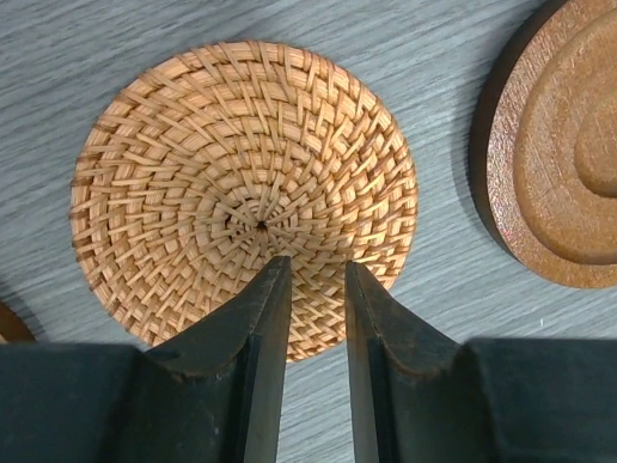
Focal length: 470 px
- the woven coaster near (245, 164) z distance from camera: 14 centimeters
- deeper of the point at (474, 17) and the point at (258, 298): The point at (474, 17)
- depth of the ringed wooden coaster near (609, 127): 16 centimeters
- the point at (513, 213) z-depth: 15 centimeters
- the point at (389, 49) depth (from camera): 14 centimeters
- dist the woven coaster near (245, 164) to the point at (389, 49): 6 centimeters
